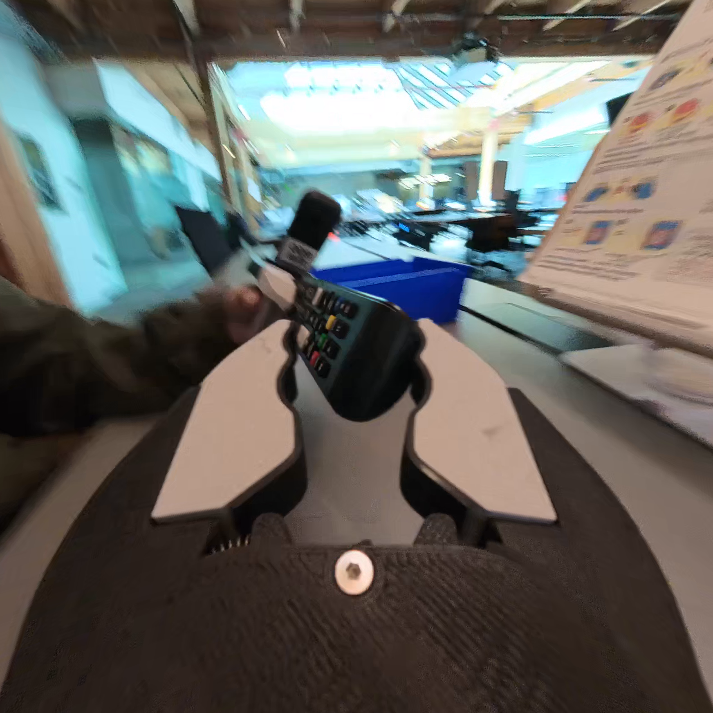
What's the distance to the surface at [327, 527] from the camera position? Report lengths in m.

0.242

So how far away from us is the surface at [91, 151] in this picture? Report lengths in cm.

435.7

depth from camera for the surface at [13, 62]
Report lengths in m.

3.339

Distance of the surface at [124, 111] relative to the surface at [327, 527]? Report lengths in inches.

246.5

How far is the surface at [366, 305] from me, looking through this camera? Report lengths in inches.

4.8

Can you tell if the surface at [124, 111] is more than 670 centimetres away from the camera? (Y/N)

N.

